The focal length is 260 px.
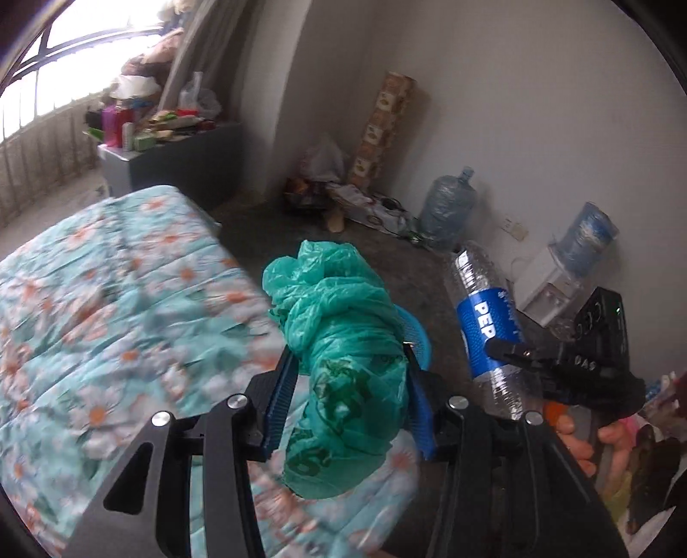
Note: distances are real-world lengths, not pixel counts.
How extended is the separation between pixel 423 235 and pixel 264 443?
1406 mm

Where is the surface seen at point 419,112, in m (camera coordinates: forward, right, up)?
(1.180, 0.417, 0.979)

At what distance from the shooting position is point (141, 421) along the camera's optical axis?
0.144 metres

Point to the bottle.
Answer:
[487, 331]

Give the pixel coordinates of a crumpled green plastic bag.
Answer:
[344,344]

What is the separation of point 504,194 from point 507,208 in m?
0.084

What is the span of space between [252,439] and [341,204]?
128.7 cm

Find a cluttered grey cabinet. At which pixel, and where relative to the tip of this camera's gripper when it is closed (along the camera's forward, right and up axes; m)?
(172,155), offset (0.573, -0.609, 0.511)

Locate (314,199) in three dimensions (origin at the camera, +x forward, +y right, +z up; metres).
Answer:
(1.164, -0.137, 0.413)

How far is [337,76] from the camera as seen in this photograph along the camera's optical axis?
105.2 centimetres

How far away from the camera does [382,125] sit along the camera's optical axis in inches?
44.25

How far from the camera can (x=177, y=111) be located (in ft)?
2.451

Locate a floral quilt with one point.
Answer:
(107,309)

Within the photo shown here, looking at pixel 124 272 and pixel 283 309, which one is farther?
pixel 124 272

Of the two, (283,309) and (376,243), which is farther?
(376,243)

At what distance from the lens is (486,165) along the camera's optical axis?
118.7 cm

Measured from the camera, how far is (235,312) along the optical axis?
254 millimetres

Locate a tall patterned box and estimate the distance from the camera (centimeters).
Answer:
(382,125), 112.4 centimeters

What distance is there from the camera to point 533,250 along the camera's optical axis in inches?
51.17

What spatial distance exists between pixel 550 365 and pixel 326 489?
19.4 cm

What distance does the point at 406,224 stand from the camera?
131.9 centimetres

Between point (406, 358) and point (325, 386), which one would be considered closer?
point (325, 386)

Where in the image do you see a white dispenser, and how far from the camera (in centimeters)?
[545, 283], 111.6 centimeters
